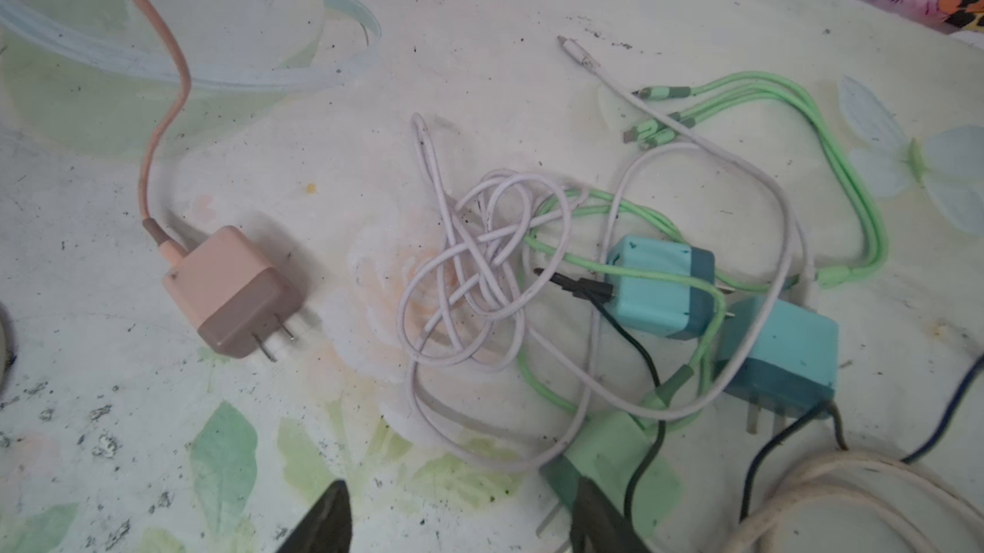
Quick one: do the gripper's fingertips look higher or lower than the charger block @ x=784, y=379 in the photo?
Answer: Lower.
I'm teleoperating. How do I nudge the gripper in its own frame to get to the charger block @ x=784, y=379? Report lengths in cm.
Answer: 14.8 centimeters to the right; 2.8 centimeters down; 7.4 centimeters forward.
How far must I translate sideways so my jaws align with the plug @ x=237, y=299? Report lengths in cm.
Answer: 9.9 centimeters to the left.
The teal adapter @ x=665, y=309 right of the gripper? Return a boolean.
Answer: True
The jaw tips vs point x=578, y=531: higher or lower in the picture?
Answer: Higher.
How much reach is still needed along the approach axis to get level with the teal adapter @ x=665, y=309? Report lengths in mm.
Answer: Around 92 millimeters.
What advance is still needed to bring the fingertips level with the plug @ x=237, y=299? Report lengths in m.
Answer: Around 0.091 meters.
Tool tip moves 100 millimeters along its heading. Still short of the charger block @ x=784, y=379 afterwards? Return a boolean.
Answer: False
